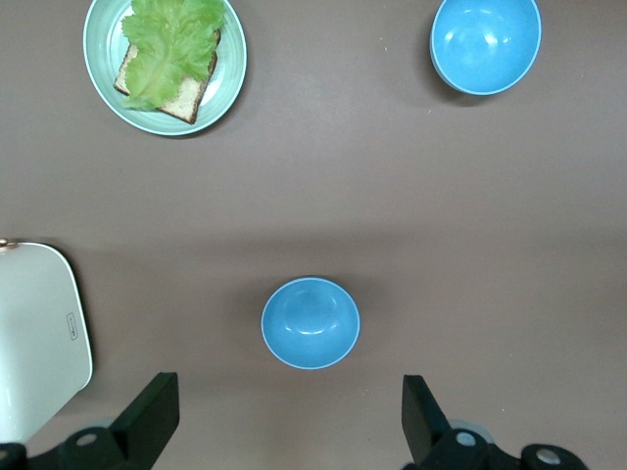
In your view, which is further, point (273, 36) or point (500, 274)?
point (500, 274)

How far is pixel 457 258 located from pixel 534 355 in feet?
0.70

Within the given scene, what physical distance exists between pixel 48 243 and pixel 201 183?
0.24 metres

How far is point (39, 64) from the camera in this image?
1.601ft

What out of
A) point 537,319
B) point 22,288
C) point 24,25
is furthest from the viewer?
point 537,319

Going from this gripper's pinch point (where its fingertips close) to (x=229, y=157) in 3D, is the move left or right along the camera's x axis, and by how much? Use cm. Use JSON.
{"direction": "left", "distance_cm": 10.9}

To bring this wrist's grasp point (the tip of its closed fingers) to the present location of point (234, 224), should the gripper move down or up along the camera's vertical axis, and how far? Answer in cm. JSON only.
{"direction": "up", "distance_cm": 8.3}

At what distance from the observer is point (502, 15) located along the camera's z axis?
47.8 centimetres

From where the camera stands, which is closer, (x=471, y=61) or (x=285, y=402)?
(x=471, y=61)

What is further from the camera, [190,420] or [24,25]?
[190,420]

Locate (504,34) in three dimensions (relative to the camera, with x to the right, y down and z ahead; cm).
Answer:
(24.2, -26.4, 48.5)

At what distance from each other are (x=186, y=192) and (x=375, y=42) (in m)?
0.32

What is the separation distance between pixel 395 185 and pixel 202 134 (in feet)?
0.90

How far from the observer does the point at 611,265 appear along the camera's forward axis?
0.57m

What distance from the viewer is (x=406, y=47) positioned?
1.635 feet

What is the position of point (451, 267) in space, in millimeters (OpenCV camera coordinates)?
(200, 42, 562)

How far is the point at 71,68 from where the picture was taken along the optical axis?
490 millimetres

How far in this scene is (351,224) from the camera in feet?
1.79

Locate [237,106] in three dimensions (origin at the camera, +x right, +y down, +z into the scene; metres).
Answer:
(-0.106, -0.178, 0.506)

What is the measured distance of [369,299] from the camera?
1.865 ft

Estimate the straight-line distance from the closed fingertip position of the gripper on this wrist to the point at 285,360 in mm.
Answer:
382

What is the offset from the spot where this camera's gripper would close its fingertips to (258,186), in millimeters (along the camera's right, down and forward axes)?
(-71, -136, 365)

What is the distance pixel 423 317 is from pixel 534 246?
19.5 centimetres

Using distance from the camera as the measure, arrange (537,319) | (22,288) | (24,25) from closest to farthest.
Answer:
(22,288) → (24,25) → (537,319)

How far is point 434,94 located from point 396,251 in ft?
0.73

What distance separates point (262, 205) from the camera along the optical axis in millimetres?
535

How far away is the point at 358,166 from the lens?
0.53m
